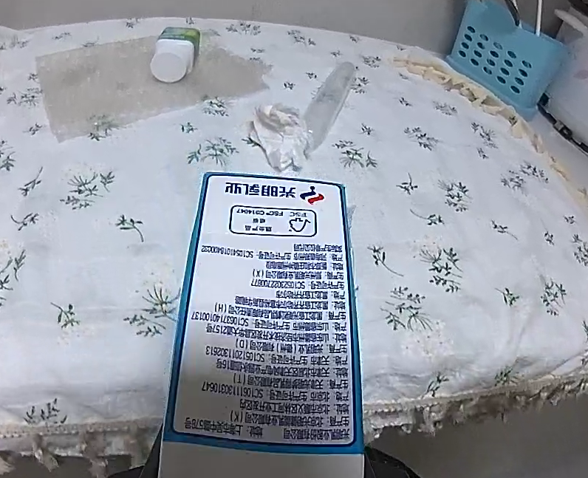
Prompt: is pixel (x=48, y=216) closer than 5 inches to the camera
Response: nope

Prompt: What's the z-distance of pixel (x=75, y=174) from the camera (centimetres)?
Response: Its depth is about 32.5 centimetres.

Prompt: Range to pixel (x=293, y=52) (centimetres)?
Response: Roughly 55.6 centimetres.

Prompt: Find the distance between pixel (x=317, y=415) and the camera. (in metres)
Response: Close to 0.087 metres.

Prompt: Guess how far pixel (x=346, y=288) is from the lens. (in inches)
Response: About 4.2 inches.

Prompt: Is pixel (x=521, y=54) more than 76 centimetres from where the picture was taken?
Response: nope

